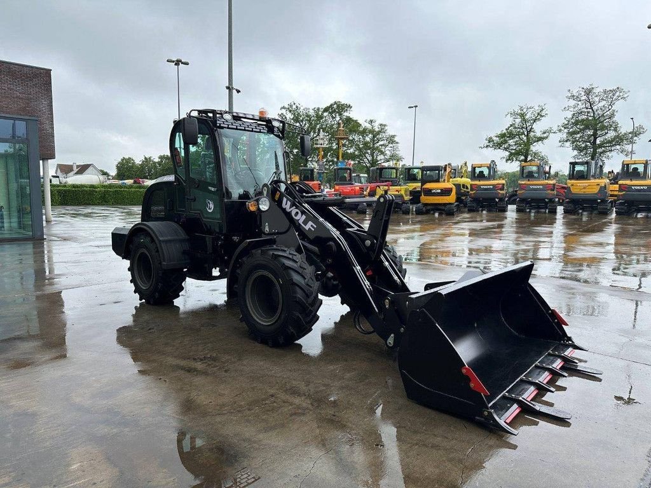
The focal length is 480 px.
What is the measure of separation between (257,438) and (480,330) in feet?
7.66

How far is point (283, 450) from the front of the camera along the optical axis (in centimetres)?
311

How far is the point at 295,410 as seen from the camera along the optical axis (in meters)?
3.65

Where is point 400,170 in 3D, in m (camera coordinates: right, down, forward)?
(5.48, -5.34, 34.75)

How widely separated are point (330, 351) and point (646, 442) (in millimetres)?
2765

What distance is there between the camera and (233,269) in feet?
17.7

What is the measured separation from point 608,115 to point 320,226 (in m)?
41.7

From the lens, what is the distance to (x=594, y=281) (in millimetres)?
8609

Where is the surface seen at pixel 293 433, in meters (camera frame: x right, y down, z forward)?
(-0.22, 1.32, 3.32)

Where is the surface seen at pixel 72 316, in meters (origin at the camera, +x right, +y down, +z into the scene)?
(-3.30, 0.94, 6.22)

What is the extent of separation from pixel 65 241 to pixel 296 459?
534 inches

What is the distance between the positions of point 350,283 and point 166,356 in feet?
6.50

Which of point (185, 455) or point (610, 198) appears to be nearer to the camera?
point (185, 455)

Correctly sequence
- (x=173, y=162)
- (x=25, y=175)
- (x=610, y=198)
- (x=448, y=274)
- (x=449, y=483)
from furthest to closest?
(x=610, y=198) > (x=25, y=175) > (x=448, y=274) > (x=173, y=162) > (x=449, y=483)

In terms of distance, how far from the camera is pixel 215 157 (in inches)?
231

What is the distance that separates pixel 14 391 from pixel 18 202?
1228 centimetres

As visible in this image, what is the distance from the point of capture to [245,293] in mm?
5129

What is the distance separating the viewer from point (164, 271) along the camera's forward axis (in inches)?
254

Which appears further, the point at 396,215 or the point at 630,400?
the point at 396,215

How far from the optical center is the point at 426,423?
3.47m

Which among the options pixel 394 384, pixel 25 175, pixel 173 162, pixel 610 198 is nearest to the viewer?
pixel 394 384

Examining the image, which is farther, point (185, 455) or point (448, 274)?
point (448, 274)

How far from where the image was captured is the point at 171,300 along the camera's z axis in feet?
22.4
